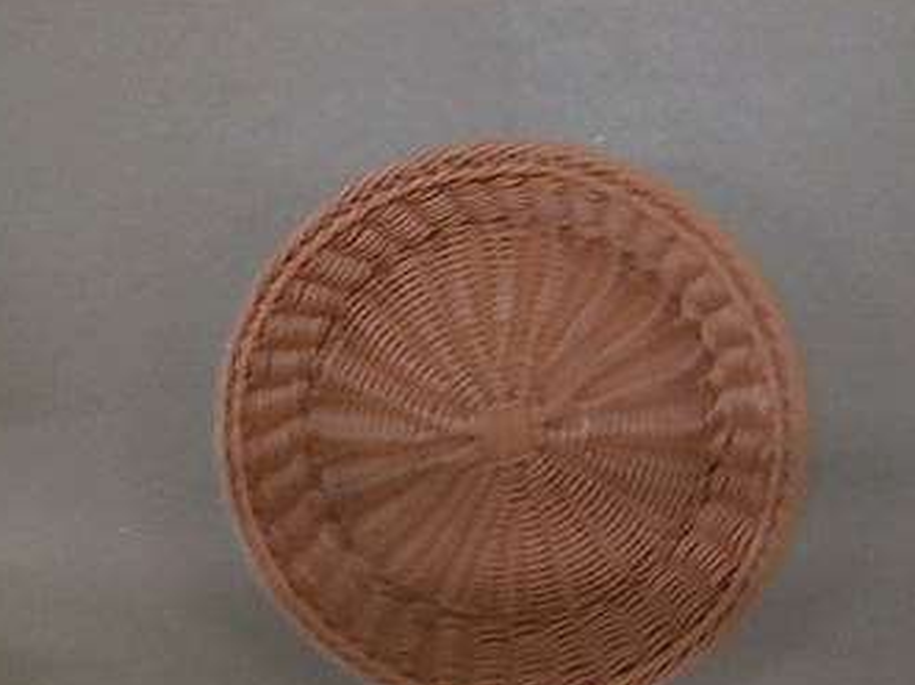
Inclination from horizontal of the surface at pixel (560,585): 3°
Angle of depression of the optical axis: 82°
